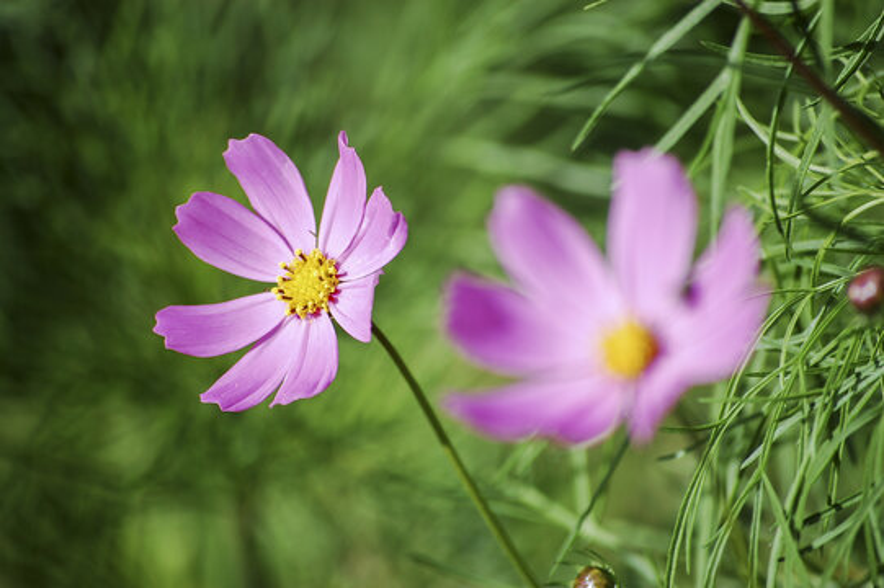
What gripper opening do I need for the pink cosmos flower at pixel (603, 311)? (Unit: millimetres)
Something like 66mm.

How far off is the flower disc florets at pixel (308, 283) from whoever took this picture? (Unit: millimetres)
That's 311mm.

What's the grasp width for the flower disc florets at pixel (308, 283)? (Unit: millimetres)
I'd estimate 16mm.

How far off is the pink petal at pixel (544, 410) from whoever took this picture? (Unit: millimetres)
Somewhere near 228mm.

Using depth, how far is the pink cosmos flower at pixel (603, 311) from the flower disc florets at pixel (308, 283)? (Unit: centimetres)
Straight line: 9.1cm.

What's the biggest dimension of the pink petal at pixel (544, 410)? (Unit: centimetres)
Around 3.1cm, longest side.

